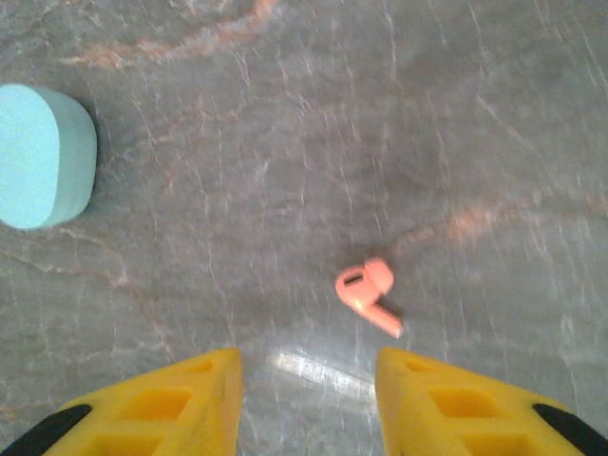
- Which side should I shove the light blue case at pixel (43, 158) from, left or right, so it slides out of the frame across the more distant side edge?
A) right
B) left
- B
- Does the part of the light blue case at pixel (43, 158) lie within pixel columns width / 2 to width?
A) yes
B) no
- B
